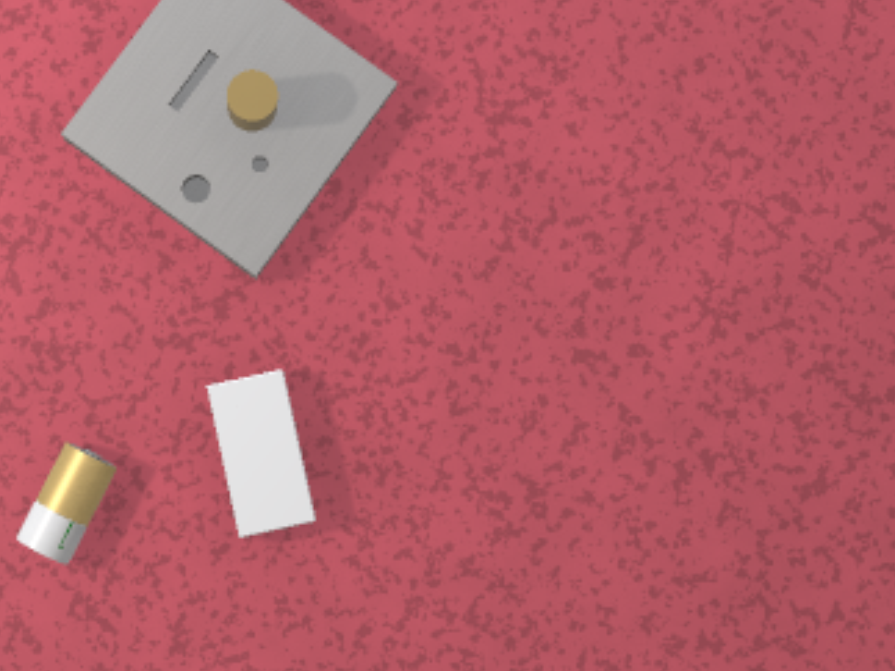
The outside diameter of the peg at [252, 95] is 28 mm.
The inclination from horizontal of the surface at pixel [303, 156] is 0°.
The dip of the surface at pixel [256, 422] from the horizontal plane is 0°.
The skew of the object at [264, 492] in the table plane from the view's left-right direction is 77°.
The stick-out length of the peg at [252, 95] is 42 mm.
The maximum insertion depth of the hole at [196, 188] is 16 mm.
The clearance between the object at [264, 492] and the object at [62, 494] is 60 mm.
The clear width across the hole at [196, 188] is 16 mm.
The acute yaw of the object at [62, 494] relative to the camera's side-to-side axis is 63°.
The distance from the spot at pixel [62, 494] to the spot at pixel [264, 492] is 114 mm.
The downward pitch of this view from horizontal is 84°.
